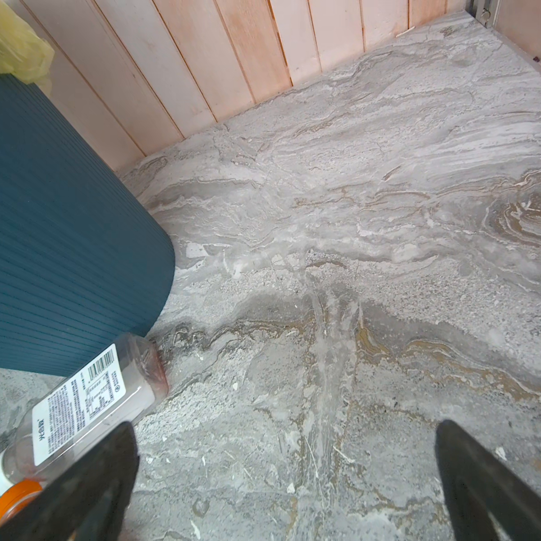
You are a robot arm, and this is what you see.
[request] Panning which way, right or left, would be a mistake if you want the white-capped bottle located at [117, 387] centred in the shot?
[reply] right
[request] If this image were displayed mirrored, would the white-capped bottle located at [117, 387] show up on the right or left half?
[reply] right
